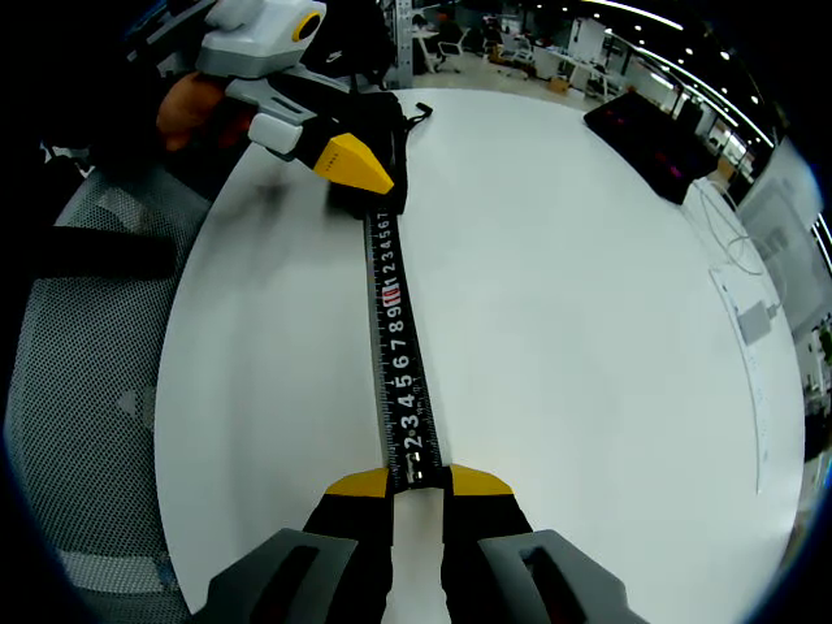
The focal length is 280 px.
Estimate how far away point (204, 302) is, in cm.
17.2
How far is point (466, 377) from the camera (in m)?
0.144
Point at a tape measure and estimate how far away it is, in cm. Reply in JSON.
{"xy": [406, 415], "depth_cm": 11.6}
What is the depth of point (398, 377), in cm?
12.3
